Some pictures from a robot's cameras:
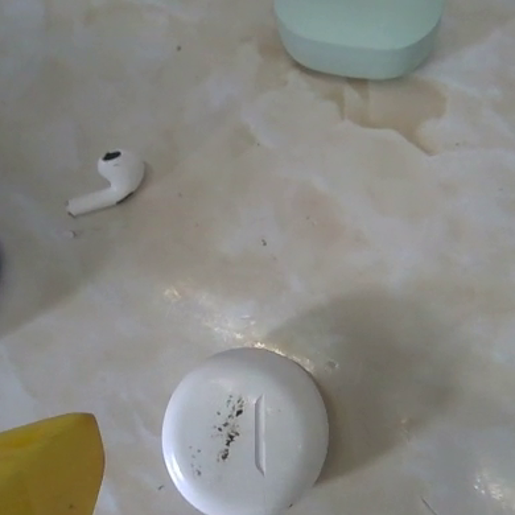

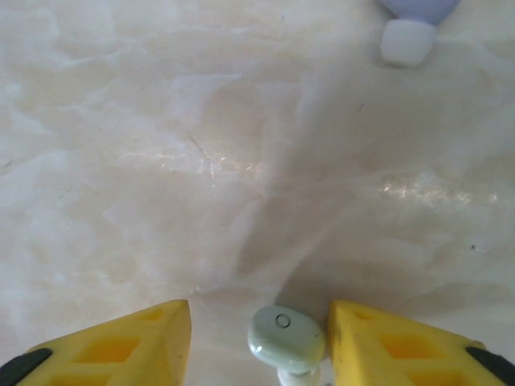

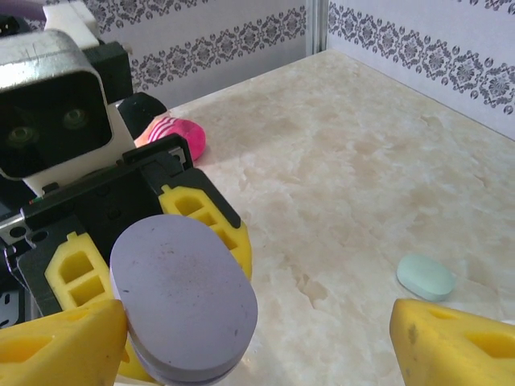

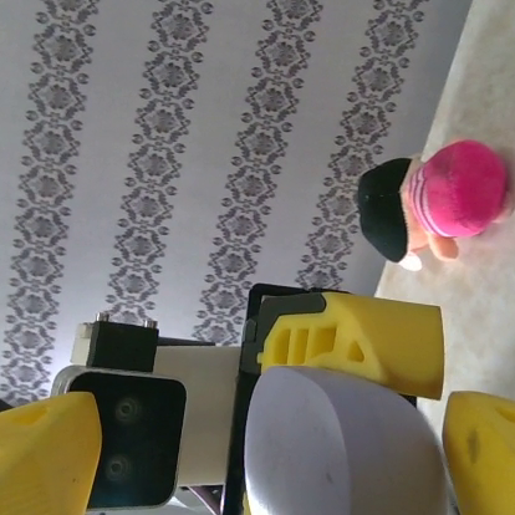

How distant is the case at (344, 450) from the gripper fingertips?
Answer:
1.5 cm
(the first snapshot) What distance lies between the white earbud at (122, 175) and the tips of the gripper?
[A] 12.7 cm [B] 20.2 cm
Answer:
A
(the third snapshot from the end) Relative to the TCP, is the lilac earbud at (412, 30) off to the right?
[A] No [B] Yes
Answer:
B
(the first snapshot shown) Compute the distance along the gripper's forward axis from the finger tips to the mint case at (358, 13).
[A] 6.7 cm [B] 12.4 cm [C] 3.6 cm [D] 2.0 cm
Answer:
B
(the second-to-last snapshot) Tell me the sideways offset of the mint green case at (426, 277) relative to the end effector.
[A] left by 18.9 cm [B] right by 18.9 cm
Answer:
B
